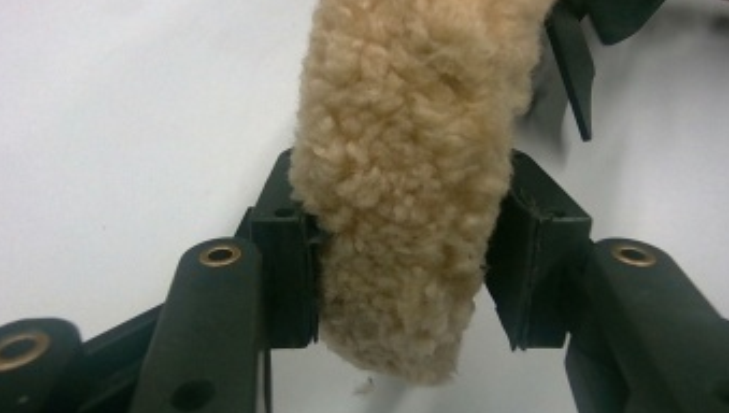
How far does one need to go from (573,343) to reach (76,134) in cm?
20.7

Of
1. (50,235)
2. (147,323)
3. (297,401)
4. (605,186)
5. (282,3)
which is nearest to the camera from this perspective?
(147,323)

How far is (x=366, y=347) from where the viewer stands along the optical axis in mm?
88

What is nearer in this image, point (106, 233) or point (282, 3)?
point (106, 233)

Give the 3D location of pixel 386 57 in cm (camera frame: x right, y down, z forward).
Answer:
(0.3, -2.3, 7.2)

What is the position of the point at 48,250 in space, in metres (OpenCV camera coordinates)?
(-0.110, 0.015, 0.163)

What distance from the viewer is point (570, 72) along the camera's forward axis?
18.1cm

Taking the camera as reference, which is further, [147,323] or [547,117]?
[547,117]

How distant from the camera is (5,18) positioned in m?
0.26

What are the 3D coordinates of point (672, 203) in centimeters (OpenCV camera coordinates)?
(12.2, -0.1, 18.2)

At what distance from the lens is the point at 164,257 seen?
0.534 ft

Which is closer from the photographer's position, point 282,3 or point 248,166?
point 248,166

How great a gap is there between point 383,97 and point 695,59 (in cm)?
25.4

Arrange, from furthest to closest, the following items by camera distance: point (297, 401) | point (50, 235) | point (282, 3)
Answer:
point (282, 3) > point (50, 235) > point (297, 401)

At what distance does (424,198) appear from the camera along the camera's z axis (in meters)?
0.08

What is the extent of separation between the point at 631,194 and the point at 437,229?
0.467ft

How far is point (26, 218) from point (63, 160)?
3.0cm

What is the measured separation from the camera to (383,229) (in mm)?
79

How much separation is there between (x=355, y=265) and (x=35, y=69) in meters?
0.23

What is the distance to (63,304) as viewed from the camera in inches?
5.94

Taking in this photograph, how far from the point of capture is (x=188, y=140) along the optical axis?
0.20 meters

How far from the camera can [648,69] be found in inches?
9.39

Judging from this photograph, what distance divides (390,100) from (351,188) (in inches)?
0.62
